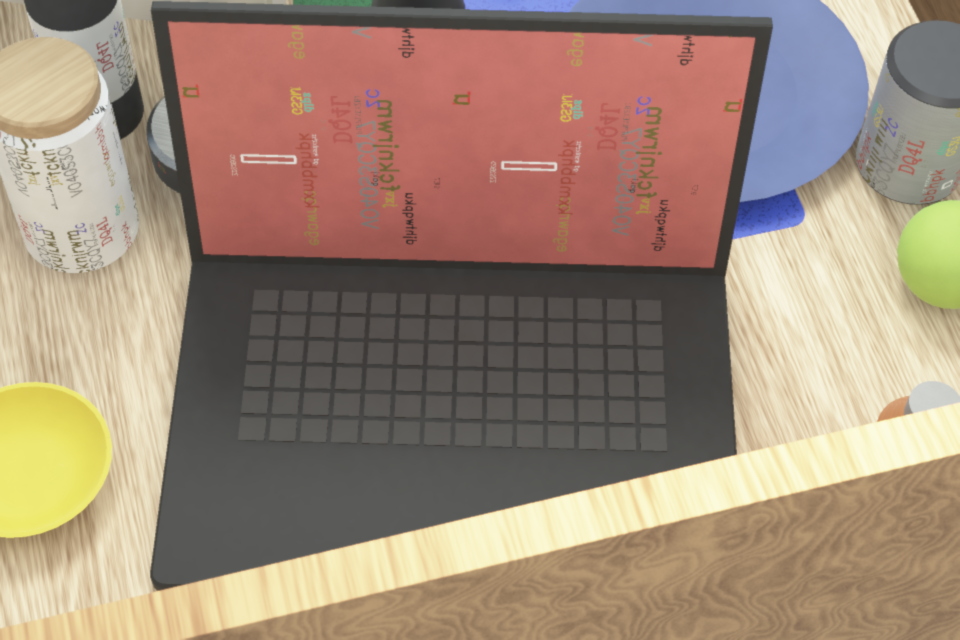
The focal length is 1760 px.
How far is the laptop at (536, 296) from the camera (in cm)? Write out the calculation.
True span ≈ 34.9 cm
Endpoints: (187, 296), (726, 296)
Span in pixels = 726 − 187 = 539 px
Distance from the camera = focal length × true span / span in pixels = 1760 × 34.9 / 539 = 114.0 cm
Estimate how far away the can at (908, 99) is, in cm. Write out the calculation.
True span ≈ 12.3 cm
Endpoints: (908, 26), (908, 203)
Span in pixels = 203 − 26 = 177 px
Distance from the camera = focal length × true span / span in pixels = 1760 × 12.3 / 177 = 122.3 cm
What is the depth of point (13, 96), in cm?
104.3
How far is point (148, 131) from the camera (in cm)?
118.5
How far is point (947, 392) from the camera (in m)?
0.987
